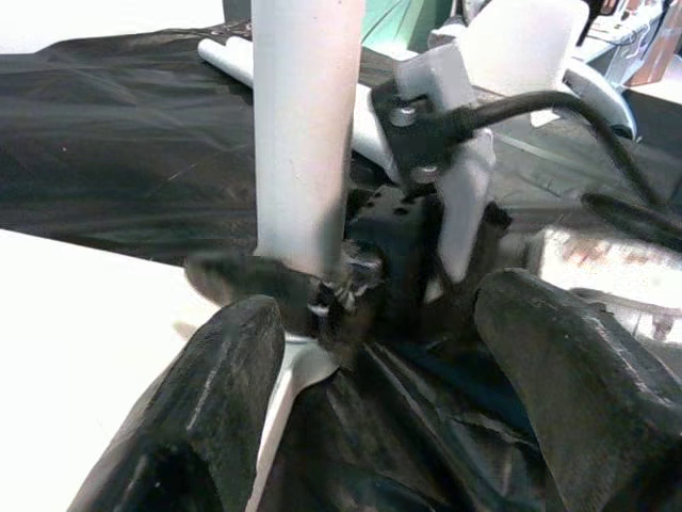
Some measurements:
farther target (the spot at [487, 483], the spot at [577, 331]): The spot at [487, 483].
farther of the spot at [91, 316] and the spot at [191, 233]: The spot at [191, 233].
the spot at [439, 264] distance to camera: 142 mm.
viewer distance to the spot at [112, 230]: 269 mm.
